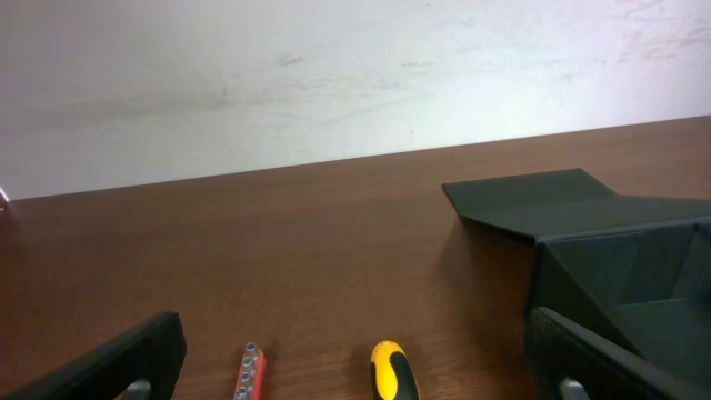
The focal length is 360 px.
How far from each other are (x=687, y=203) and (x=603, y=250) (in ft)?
0.417

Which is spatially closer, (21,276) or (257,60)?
(21,276)

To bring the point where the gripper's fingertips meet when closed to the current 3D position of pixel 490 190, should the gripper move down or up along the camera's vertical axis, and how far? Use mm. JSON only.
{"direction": "up", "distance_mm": 48}

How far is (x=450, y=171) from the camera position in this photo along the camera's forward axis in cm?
56.1

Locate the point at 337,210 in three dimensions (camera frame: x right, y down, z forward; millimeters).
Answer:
(-27, 13, 492)

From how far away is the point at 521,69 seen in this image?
59.3cm

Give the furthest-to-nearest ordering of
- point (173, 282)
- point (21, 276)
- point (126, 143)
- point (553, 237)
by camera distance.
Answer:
point (126, 143)
point (21, 276)
point (173, 282)
point (553, 237)

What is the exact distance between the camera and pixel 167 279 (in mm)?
395

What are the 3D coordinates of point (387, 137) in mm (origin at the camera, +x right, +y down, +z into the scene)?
(53, -112, 632)

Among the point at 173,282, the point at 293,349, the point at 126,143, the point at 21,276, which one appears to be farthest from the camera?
the point at 126,143

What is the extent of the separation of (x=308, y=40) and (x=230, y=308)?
399 millimetres

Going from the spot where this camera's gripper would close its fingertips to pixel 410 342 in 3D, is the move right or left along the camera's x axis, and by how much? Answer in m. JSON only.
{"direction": "right", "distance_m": 0.045}

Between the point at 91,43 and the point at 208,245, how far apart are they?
35.8 centimetres

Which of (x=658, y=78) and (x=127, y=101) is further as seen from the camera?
(x=658, y=78)

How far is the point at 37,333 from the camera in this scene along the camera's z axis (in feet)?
1.119

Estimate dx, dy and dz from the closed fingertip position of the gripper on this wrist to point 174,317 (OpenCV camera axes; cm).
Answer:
(-4.6, -0.4, -0.3)

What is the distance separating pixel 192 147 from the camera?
1.995 feet

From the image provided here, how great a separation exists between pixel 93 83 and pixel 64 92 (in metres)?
0.049

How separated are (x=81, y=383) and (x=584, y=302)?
0.833 ft

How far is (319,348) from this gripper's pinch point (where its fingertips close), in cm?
22.4

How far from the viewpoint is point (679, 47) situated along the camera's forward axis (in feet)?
1.959

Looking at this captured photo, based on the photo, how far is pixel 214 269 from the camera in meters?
0.403

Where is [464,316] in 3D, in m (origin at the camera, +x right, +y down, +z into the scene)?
(0.094, 0.100, 0.314)

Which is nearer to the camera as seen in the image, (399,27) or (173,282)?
(173,282)

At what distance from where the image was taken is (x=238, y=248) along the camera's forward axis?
0.437 meters

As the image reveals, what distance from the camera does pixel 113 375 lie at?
2.71 inches

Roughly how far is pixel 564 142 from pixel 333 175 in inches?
15.79
